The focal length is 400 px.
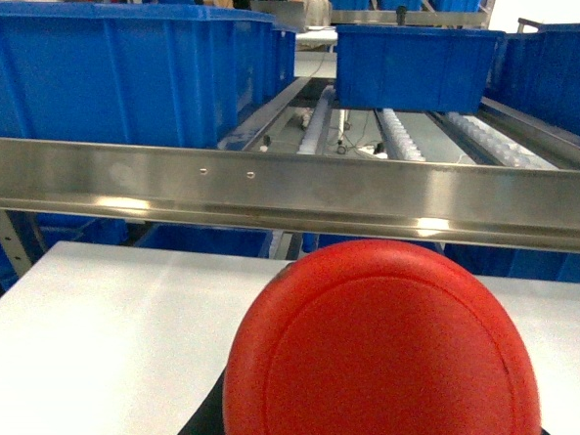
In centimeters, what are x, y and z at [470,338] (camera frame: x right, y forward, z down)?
(3.3, 7.0, 2.2)

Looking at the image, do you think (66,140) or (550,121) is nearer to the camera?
(66,140)

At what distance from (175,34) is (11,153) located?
0.249 m

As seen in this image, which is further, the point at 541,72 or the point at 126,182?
the point at 541,72

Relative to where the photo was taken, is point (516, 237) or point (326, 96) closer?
point (516, 237)

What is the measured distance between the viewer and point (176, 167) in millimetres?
464

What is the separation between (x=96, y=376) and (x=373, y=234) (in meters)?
0.342

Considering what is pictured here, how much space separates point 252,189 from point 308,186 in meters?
0.066

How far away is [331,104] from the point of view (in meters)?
0.933

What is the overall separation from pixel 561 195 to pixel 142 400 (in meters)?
0.497

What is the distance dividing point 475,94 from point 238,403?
3.074 feet

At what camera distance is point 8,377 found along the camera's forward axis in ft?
1.369

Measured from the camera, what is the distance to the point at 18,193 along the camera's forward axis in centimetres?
50.9

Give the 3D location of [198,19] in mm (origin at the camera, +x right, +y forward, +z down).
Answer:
(-93, 402, -201)

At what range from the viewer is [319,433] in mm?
69

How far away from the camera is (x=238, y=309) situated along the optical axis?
19.41 inches

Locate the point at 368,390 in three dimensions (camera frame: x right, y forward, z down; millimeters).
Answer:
(14, 70, 31)

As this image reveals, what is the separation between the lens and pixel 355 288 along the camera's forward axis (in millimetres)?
73

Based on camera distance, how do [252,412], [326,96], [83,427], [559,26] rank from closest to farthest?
1. [252,412]
2. [83,427]
3. [559,26]
4. [326,96]

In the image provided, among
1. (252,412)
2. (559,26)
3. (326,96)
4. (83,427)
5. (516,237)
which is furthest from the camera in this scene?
(326,96)

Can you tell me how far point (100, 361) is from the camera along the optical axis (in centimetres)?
43.2

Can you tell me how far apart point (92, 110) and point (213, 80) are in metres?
0.146

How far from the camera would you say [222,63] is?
495 millimetres
